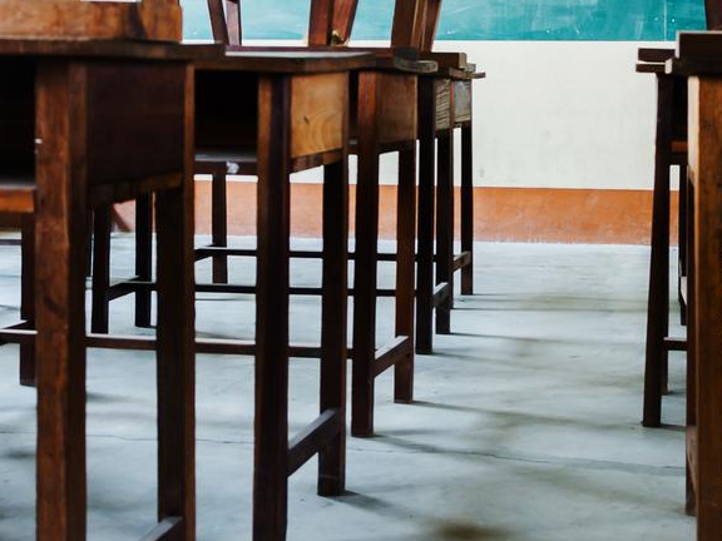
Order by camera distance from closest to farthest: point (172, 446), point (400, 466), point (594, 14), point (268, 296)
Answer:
point (172, 446), point (268, 296), point (400, 466), point (594, 14)

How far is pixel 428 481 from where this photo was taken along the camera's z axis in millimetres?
2274

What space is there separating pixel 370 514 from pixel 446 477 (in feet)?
0.86

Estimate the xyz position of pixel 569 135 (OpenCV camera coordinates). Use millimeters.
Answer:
(988, -638, 6057)

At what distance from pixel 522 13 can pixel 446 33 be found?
365 mm

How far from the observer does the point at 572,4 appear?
235 inches

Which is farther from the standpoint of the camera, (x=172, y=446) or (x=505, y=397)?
(x=505, y=397)

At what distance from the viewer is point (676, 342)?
110 inches

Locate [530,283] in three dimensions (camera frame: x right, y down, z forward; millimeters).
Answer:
(644, 50, 4851)

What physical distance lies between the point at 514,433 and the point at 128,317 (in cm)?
176

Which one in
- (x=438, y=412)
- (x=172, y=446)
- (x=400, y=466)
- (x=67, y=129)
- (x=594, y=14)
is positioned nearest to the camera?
(x=67, y=129)

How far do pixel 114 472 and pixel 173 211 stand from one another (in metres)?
0.87

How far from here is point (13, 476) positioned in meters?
2.26

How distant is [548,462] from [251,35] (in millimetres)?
4155

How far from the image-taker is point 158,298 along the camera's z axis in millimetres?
1569

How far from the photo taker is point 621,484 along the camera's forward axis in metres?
2.26

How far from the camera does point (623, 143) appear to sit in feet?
19.7

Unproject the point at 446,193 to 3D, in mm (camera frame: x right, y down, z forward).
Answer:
(257, -231, 3831)

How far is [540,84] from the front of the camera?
6.06 metres

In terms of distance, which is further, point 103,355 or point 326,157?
point 103,355

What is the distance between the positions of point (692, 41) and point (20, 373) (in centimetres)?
190

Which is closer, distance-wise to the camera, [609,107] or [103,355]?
[103,355]

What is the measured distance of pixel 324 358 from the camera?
2188 millimetres
